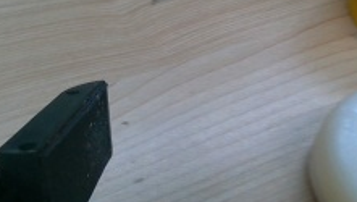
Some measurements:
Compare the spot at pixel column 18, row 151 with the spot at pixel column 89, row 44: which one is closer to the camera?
The spot at pixel column 18, row 151.

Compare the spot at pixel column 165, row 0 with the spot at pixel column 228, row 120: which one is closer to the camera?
The spot at pixel column 228, row 120.

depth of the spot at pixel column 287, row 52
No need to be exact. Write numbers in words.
One hundred ninety-six millimetres.

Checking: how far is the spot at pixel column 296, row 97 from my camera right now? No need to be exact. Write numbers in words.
One hundred eighty-one millimetres.

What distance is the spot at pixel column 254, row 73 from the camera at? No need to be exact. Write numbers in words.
One hundred ninety millimetres.

